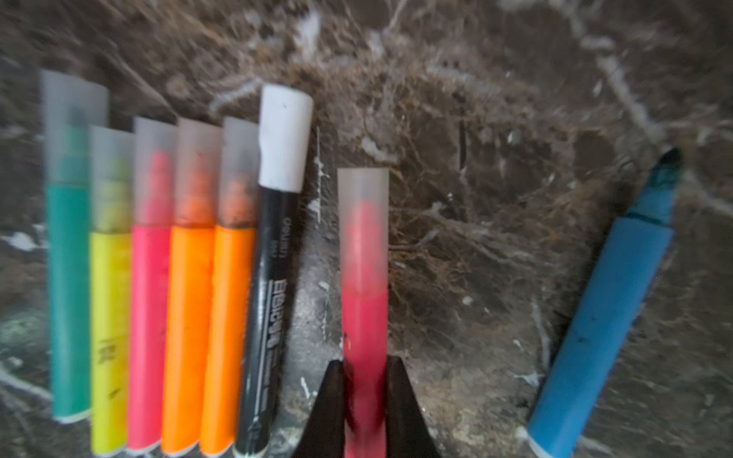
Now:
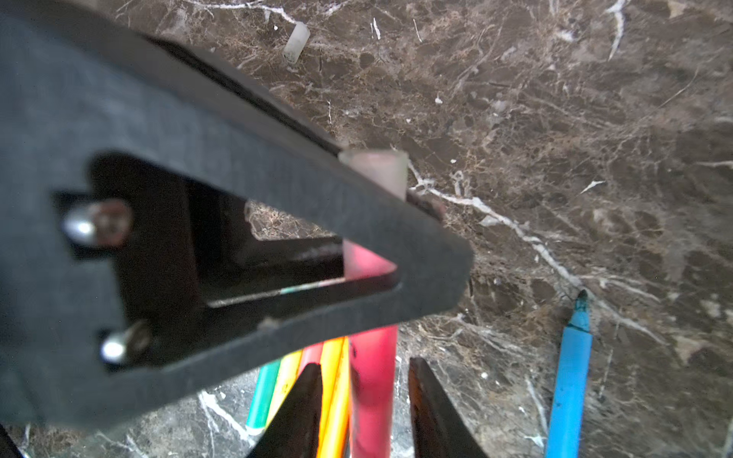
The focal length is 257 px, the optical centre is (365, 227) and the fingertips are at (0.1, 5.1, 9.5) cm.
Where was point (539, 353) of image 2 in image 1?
[562, 262]
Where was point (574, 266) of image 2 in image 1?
[663, 102]
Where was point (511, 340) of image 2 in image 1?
[521, 244]
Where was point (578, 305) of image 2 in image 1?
[662, 177]
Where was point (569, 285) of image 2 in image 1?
[643, 141]
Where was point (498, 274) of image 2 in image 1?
[517, 124]
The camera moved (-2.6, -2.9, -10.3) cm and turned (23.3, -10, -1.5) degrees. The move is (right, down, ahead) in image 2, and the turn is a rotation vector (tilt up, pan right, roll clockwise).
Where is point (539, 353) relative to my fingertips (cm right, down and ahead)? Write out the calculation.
Match in image 1: (562, 262)
Lens distortion: small
With the camera's turn undone = (562, 262) rotated by (-23.3, 10, 1.5) degrees = (691, 411)
Shift in x = 691 - 539 = 152 px
Pixels from centre = 691 - 365 = 326 px
Depth = (focal length · move right - pixels from centre · move ahead) / shift = (257 · (-2.6) - 326 · (-10.3)) / 152 = (-668.2 - (-3357.8)) / 152 = 2689.6 / 152 = 17.7 cm
Right of the camera ≈ 12.1 cm
Down from the camera ≈ 8.1 cm
From the fingertips = (right, down, depth) - fingertips = (12.1, 8.1, 17.7) - (0.1, 5.1, 9.5) = (12.0, 3.0, 8.2) cm
Between the fingers? no
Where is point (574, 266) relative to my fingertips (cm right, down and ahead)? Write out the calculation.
Match in image 1: (663, 102)
Lens distortion: small
With the camera's turn undone = (663, 102) rotated by (-23.3, 10, 1.5) degrees = (750, 209)
Shift in x = 750 - 574 = 176 px
Pixels from centre = 750 - 365 = 385 px
Depth = (focal length · move right - pixels from centre · move ahead) / shift = (257 · (-2.6) - 385 · (-10.3)) / 176 = (-668.2 - (-3965.5)) / 176 = 3297.3 / 176 = 18.7 cm
Right of the camera ≈ 15.3 cm
Down from the camera ≈ 2.6 cm
From the fingertips = (right, down, depth) - fingertips = (15.3, 2.6, 18.7) - (0.1, 5.1, 9.5) = (15.2, -2.5, 9.2) cm
Between the fingers? no
